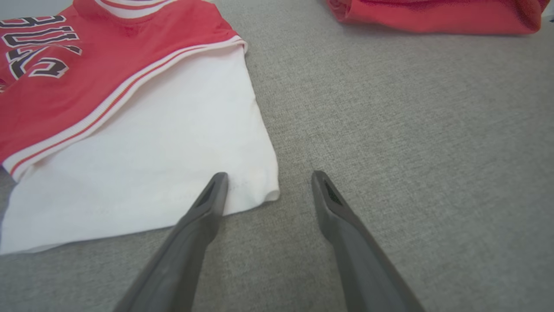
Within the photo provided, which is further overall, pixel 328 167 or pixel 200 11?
pixel 200 11

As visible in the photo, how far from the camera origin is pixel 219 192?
92mm

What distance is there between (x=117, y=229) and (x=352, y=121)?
0.411 feet

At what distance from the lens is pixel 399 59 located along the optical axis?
129 mm

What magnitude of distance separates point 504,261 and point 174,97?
0.579 ft

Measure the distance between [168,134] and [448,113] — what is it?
0.495ft

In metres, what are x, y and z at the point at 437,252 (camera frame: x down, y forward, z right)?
(0.029, 0.076, 0.059)

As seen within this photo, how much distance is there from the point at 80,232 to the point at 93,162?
40 mm

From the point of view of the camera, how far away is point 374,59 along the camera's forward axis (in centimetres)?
13.1

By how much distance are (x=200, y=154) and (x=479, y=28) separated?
0.645 ft

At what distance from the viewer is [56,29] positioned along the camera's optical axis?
0.189m

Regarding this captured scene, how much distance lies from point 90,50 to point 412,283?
10.65 inches

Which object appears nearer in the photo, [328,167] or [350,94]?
[328,167]

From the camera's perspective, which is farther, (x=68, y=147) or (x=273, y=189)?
(x=68, y=147)

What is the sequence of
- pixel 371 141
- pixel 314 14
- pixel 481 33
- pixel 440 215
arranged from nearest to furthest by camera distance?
pixel 440 215 → pixel 371 141 → pixel 481 33 → pixel 314 14

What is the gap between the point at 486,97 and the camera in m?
0.107

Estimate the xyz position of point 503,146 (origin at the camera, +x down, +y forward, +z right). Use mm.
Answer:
(-12, 93, 104)

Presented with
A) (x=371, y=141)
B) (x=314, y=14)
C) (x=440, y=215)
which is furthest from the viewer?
(x=314, y=14)

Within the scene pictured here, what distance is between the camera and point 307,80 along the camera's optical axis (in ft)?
0.420

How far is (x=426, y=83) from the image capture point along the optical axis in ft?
0.382

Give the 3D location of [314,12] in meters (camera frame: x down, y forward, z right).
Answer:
(-0.137, 0.178, 0.032)

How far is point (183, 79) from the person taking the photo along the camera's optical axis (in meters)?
0.137

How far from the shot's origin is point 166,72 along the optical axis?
13.8 centimetres
